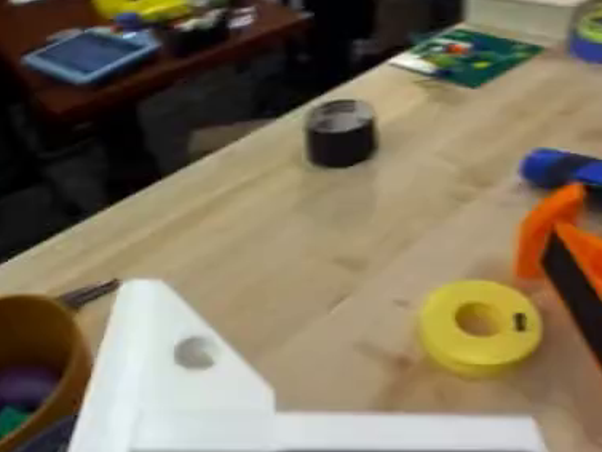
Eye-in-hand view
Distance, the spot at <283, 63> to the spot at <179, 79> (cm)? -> 207.7 centimetres
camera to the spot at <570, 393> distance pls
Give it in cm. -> 42.4 centimetres
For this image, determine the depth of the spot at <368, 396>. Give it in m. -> 0.440 metres
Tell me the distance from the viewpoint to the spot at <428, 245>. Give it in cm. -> 56.8 centimetres
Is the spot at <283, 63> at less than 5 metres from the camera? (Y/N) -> Y
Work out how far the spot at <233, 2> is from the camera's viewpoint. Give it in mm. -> 1599 millimetres
